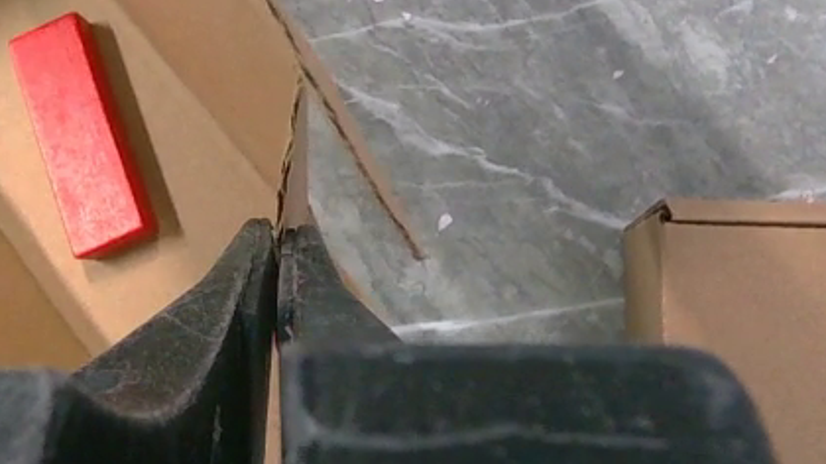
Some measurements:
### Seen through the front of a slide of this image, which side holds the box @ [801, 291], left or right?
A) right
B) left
A) right

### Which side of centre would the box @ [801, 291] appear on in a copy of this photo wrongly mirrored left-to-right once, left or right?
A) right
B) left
B) left

